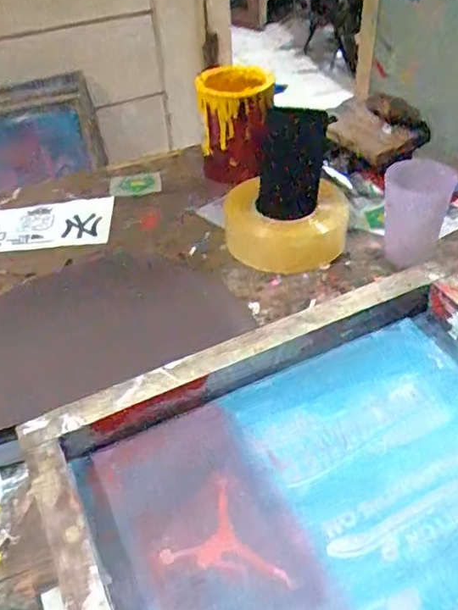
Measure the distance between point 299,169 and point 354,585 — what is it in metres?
0.562

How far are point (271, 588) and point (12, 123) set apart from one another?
110.7 centimetres

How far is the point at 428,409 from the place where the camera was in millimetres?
525

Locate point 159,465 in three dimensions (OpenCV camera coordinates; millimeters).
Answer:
(-61, 139, 490)

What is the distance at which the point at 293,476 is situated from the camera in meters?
0.478

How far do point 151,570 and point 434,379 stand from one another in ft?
1.035

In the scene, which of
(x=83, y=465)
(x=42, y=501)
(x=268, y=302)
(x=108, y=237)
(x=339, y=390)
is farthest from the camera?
(x=108, y=237)

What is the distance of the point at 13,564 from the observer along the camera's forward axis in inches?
17.21

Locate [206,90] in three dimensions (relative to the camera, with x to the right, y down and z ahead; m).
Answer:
(-0.032, -0.304, 0.805)

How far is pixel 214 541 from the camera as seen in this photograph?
44.1 cm

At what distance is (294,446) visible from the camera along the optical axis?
500 millimetres

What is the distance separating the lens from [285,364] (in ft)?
1.839

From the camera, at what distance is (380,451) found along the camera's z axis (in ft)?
1.615

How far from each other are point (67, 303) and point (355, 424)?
0.368 meters

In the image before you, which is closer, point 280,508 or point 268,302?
point 280,508

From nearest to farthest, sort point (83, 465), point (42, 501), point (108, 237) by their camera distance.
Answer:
point (42, 501) < point (83, 465) < point (108, 237)

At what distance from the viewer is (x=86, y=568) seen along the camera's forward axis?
1.276 ft

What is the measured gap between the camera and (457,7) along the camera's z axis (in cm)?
77.1

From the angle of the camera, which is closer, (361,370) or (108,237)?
(361,370)

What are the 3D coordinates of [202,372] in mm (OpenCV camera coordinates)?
(-24, 61, 515)

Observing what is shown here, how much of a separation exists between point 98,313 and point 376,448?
0.367 m

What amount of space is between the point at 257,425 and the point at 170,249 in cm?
29.2

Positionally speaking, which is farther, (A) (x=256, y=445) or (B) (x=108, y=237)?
(B) (x=108, y=237)
